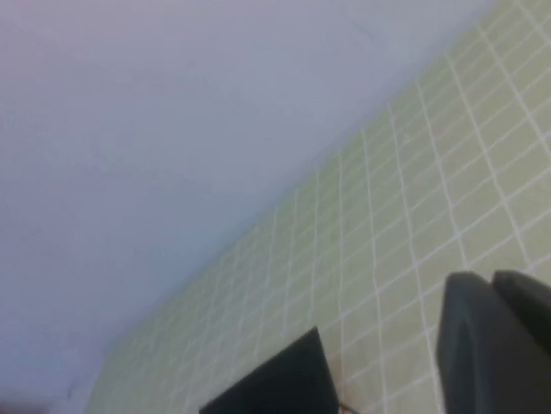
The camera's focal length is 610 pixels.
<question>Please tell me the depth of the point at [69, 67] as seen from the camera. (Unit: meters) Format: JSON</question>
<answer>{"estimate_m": 0.835}</answer>
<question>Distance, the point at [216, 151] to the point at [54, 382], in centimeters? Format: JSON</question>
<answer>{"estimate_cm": 69.6}</answer>
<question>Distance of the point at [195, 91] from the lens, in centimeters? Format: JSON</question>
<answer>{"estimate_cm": 84.8}</answer>
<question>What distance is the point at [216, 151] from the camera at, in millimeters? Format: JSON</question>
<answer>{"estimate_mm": 911}</answer>
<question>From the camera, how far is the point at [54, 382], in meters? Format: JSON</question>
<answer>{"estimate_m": 1.279}</answer>
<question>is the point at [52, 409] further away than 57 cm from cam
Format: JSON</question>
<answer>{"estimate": true}</answer>
